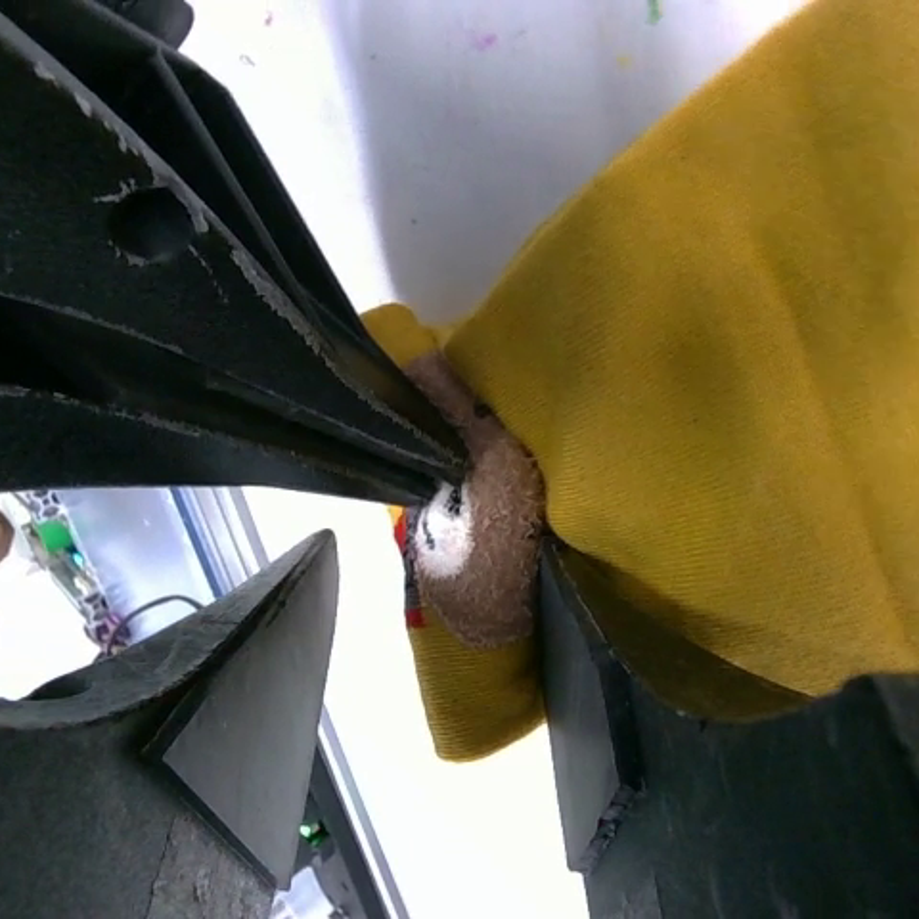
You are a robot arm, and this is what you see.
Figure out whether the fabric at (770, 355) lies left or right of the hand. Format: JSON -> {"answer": "right"}
